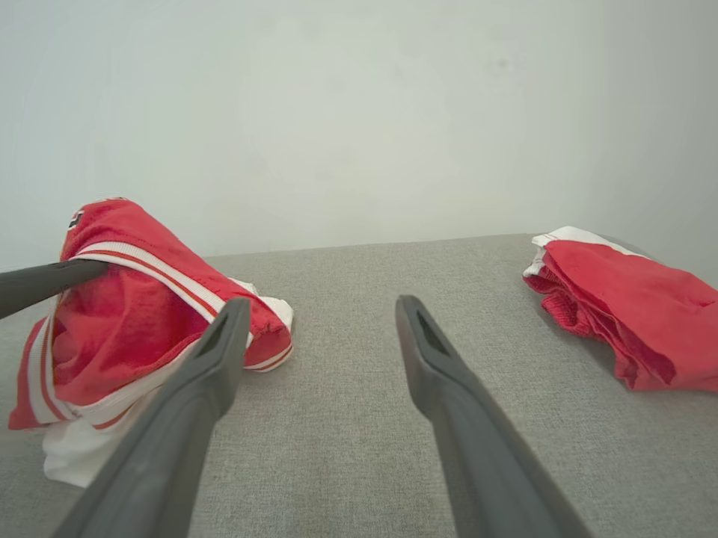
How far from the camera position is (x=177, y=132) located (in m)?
0.588

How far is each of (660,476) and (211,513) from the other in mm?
253

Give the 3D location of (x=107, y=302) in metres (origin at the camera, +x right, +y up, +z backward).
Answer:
(-0.144, -0.019, -0.196)

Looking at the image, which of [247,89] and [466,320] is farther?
[247,89]

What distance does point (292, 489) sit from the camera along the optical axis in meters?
0.198

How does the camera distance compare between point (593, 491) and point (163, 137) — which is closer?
point (593, 491)

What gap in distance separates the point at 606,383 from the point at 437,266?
199 mm

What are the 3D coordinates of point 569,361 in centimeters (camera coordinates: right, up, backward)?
(15.6, -6.9, -27.3)

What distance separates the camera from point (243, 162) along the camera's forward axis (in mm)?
611

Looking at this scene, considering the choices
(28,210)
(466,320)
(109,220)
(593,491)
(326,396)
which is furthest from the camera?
(28,210)

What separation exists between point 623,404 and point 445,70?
0.506m

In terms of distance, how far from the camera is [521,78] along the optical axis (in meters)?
0.572

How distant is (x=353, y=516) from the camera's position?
185 mm

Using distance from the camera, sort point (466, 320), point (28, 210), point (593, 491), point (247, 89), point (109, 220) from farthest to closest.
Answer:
1. point (28, 210)
2. point (247, 89)
3. point (466, 320)
4. point (109, 220)
5. point (593, 491)

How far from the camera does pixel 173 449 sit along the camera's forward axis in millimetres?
61

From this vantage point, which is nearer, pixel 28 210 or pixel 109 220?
pixel 109 220

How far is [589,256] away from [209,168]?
56.2 centimetres

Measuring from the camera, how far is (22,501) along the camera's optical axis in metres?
0.192

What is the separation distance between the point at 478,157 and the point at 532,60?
0.489ft

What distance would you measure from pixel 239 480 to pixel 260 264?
0.932 ft

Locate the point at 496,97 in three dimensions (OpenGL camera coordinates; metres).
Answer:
(0.208, 0.261, -0.581)

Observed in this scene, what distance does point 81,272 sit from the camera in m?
0.188

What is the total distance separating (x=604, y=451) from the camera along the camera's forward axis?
0.211 metres
